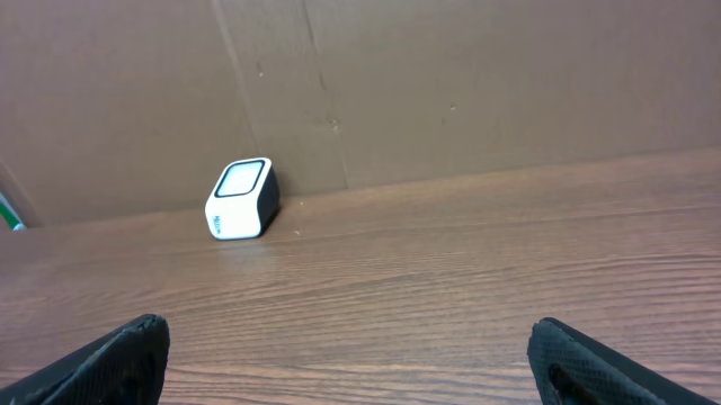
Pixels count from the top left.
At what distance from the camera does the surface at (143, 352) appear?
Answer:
About 8.2 centimetres.
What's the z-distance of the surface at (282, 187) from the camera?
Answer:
About 69.4 centimetres.
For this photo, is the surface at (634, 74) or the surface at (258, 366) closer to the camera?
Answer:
The surface at (258, 366).
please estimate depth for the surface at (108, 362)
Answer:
About 7.0 centimetres.
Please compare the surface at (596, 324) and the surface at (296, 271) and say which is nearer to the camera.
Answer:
The surface at (596, 324).
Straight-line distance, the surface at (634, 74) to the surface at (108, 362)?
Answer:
About 65.4 centimetres.
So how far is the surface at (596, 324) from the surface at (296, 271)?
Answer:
About 31.6 centimetres.
